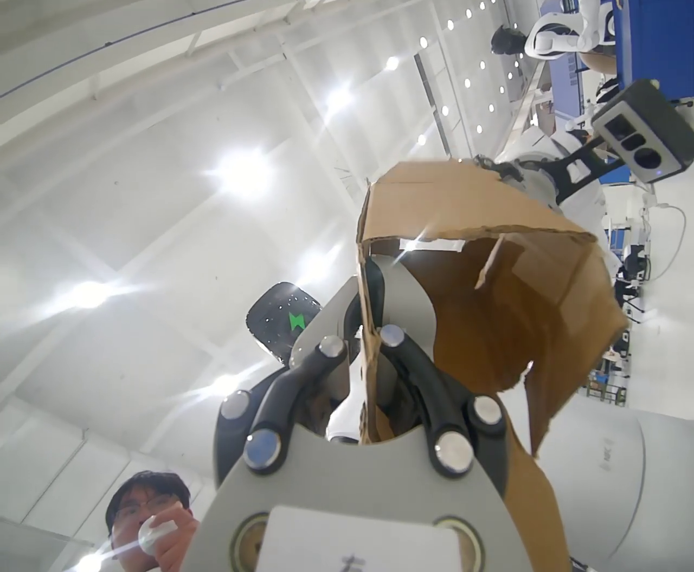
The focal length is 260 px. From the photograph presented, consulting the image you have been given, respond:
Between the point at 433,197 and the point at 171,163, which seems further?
the point at 171,163

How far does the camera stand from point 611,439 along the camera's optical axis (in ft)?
0.996

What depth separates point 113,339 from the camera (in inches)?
134.48

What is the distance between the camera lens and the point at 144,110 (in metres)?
3.198

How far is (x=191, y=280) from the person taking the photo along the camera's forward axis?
12.160ft

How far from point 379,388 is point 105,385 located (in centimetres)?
511.1

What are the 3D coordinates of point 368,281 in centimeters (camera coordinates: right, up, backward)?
(0.7, -0.3, -11.3)

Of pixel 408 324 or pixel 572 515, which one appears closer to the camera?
pixel 408 324

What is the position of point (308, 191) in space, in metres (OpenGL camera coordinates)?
(-0.738, 1.372, -4.279)

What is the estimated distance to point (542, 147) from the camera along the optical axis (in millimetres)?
303

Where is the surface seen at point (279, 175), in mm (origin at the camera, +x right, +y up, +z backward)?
(-1156, 1554, -4052)

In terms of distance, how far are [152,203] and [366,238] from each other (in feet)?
14.398

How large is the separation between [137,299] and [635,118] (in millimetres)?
4614

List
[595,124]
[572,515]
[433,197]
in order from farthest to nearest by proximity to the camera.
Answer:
1. [572,515]
2. [595,124]
3. [433,197]

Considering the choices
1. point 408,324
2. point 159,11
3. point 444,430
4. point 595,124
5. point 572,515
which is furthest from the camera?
point 159,11

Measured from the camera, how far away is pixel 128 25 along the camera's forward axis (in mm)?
2679

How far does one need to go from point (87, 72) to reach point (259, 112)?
2.050 m

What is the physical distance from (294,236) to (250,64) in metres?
2.618

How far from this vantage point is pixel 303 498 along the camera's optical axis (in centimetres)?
5.2

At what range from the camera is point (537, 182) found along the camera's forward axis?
0.738ft

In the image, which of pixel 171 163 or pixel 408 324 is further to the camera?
pixel 171 163

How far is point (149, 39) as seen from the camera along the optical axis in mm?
2755

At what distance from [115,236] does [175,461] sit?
3.525m
